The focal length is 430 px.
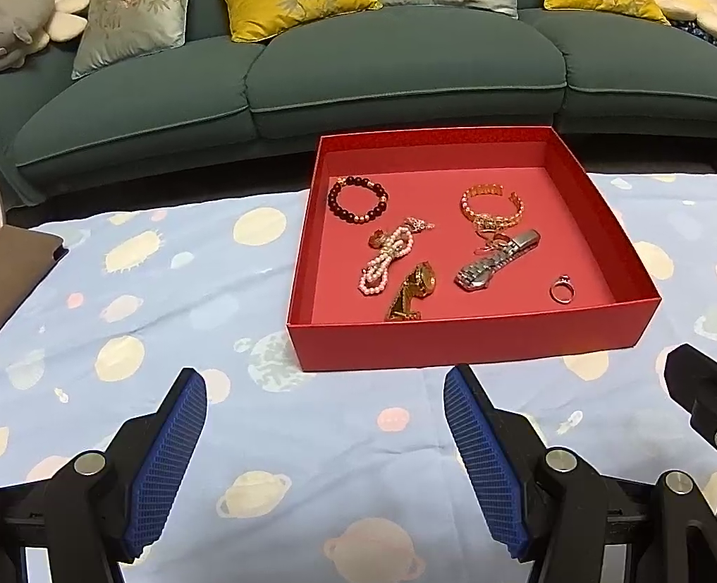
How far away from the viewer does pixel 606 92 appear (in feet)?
2.601

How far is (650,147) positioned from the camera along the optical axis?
44.59 inches

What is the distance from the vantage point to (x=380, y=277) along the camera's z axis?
1.105 feet

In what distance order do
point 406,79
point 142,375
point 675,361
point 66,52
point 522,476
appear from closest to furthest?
point 522,476
point 675,361
point 142,375
point 406,79
point 66,52

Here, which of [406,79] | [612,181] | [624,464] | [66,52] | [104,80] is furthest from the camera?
[66,52]

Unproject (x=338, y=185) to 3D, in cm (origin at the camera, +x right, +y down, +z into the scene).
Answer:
(-1.9, -10.5, 42.5)

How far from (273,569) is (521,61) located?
3.142 ft

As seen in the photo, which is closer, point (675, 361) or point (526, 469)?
point (526, 469)

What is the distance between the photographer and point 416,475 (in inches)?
9.10

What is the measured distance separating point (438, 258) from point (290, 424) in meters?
0.177

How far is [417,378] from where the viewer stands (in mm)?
276

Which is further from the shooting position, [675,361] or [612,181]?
[612,181]

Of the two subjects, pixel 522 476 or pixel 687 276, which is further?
pixel 687 276

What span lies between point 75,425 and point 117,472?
25.6 cm

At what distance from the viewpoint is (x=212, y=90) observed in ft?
2.752

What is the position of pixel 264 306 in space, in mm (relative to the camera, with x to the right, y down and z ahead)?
(-73, 12, 332)

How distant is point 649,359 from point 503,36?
855mm

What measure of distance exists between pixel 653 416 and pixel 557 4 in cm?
123.5

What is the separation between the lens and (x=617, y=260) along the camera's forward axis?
288 mm

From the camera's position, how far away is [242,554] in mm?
203

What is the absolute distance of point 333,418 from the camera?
262 mm

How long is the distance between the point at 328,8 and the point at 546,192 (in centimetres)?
92.9

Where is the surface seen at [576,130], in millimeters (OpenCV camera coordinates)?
(542, -384, 927)
